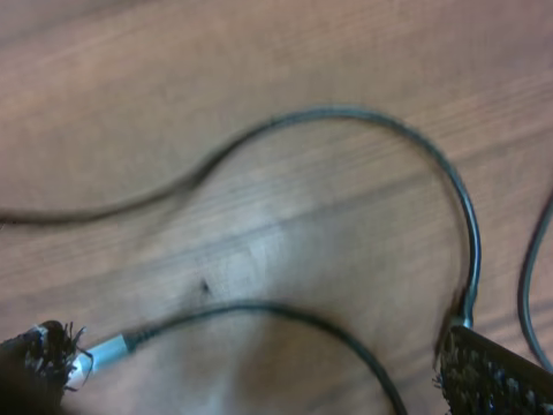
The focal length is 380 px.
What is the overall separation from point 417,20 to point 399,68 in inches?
1.43

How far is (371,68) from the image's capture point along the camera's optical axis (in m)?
0.225

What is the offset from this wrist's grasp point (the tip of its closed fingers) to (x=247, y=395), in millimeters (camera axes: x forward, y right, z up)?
(90, -11, -59)

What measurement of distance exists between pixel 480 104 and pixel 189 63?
0.571ft

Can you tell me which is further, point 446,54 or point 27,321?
point 446,54

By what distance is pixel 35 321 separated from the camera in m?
0.193

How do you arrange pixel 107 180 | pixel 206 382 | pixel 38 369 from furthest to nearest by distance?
pixel 107 180, pixel 206 382, pixel 38 369

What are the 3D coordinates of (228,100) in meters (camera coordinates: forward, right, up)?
(0.221, -0.029, 0.063)

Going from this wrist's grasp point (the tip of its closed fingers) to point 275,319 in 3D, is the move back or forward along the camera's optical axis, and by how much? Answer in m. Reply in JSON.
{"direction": "forward", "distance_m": 0.098}

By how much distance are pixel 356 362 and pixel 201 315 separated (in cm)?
8.2

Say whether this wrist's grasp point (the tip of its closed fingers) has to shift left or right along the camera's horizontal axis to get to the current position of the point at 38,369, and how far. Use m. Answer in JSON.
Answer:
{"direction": "left", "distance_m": 0.046}

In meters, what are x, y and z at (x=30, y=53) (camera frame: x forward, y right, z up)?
(0.230, -0.157, 0.098)

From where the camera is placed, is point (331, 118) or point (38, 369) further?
point (331, 118)

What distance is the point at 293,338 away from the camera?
0.626ft

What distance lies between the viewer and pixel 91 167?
8.36 inches

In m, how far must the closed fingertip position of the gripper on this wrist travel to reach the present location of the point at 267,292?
0.102

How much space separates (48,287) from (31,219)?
0.134 feet

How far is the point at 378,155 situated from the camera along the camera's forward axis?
0.697 ft

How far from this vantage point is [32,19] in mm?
228

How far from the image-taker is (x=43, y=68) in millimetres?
228

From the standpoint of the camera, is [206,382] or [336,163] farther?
[336,163]

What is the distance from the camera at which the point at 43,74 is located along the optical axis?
22.7 cm

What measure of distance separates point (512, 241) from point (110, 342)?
8.56 inches

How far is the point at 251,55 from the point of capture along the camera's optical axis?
0.228 meters

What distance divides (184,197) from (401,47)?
0.516ft

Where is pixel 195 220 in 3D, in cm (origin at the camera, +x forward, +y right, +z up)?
(20.5, -4.5, -0.7)

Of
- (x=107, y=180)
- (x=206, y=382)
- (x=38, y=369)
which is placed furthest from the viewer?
(x=107, y=180)
